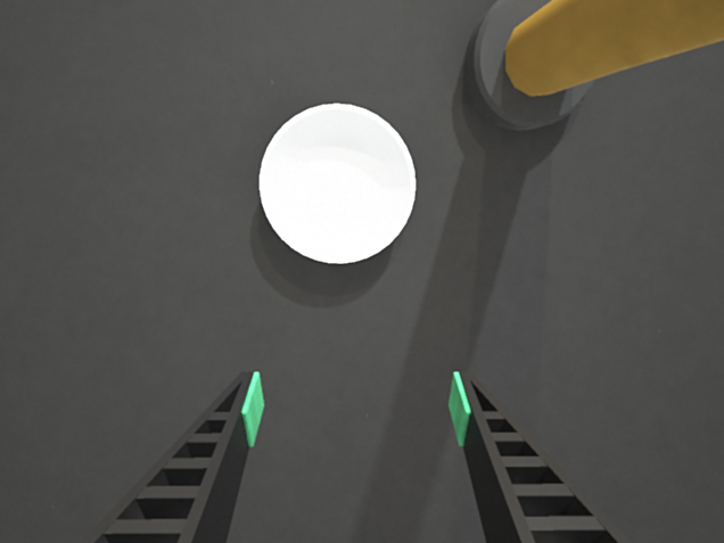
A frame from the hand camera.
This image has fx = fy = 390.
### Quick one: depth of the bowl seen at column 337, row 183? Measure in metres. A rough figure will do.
0.28 m.

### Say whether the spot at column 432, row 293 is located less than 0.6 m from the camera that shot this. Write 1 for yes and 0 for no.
1

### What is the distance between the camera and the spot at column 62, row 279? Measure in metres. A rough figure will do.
0.28 m.

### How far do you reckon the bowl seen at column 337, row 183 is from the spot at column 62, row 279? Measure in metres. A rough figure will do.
0.21 m.

